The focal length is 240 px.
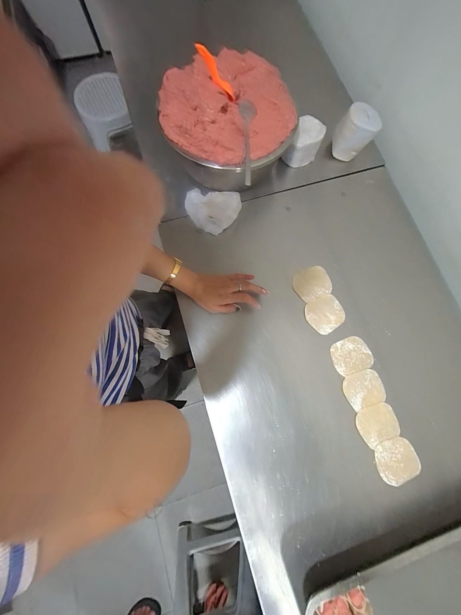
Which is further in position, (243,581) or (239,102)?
(243,581)

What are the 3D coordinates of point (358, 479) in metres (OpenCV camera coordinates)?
(0.244, 0.328, 0.448)

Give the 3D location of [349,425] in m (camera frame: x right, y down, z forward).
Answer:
(0.240, 0.237, 0.474)

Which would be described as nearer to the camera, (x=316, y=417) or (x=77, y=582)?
(x=316, y=417)

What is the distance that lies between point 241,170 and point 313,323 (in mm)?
352

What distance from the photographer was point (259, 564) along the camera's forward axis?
419 millimetres

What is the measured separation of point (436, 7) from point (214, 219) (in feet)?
3.332

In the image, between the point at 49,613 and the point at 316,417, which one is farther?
the point at 49,613

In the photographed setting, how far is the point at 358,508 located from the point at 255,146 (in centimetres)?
72.0

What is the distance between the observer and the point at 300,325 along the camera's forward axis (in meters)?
0.518

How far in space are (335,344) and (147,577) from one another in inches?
55.38

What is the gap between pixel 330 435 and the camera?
0.467 metres

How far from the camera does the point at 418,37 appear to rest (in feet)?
2.852

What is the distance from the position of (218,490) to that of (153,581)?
47.0cm

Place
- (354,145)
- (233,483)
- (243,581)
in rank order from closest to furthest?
(233,483)
(354,145)
(243,581)

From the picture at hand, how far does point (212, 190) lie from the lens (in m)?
0.571

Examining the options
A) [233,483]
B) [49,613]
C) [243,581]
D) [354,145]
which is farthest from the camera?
[49,613]

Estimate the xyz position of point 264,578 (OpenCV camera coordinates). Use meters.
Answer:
(0.060, 0.478, 0.415)

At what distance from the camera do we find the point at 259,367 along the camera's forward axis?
0.498 meters

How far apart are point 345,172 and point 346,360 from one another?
474 mm

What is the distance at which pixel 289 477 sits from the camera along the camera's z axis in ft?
1.476

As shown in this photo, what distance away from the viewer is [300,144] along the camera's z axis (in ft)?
1.771

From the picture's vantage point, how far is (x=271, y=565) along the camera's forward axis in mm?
418
